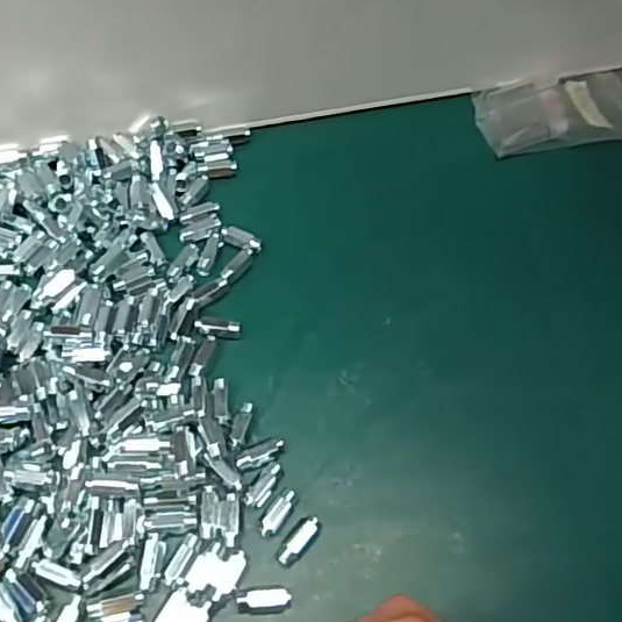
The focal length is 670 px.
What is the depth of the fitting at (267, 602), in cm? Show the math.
Opposite edges: (236, 603), (292, 598)
Real span: about 2.8 cm
Apparent span = sqrt((292 - 236)^2 + (603 - 598)^2) = 56 px
Distance from the camera = focal length * real span / apparent span = 670 * 2.8 / 56 = 33.5 cm
